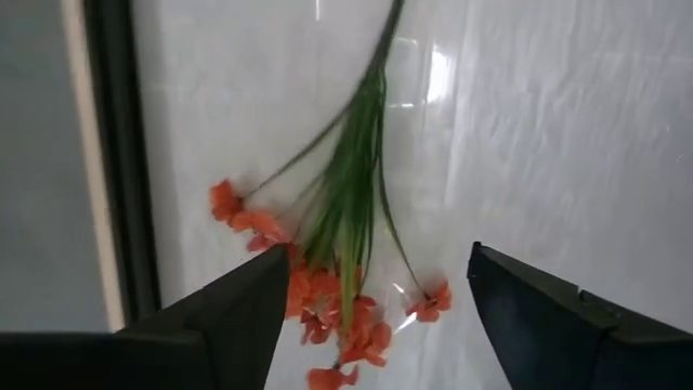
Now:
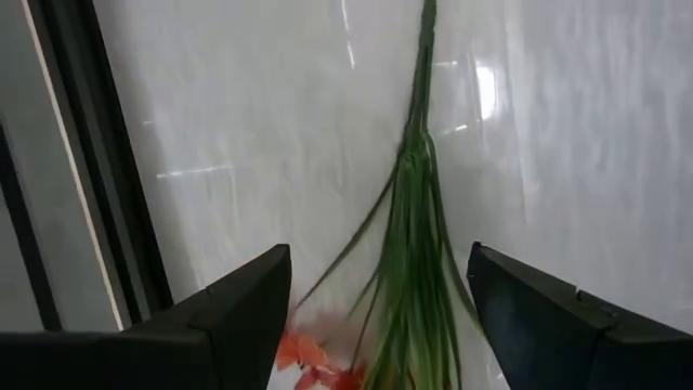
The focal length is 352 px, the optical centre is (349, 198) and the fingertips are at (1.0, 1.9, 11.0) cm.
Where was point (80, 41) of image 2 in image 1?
out of view
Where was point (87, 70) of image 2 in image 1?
out of view
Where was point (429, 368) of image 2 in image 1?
[351, 243]
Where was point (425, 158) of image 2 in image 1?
[378, 91]
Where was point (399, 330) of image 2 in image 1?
[334, 212]
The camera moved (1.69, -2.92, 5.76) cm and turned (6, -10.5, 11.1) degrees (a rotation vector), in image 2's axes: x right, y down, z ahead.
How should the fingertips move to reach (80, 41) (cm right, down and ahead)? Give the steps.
In image 1: out of view, so can't triangulate
Depth by eye ~ 17.5 cm
Right of the camera ~ -13.6 cm
Down from the camera ~ -7.9 cm
From the fingertips = (right, down, depth) - fingertips = (-13.6, -7.9, 17.5) - (1.0, 1.9, 11.0) = (-14.6, -9.8, 6.5) cm
Between the fingers? no
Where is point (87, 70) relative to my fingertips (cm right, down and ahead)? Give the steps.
In image 1: out of view, so can't triangulate
Depth by eye ~ 17.7 cm
Right of the camera ~ -13.4 cm
Down from the camera ~ -6.5 cm
From the fingertips = (right, down, depth) - fingertips = (-13.4, -6.5, 17.7) - (1.0, 1.9, 11.0) = (-14.4, -8.4, 6.7) cm
Between the fingers? no
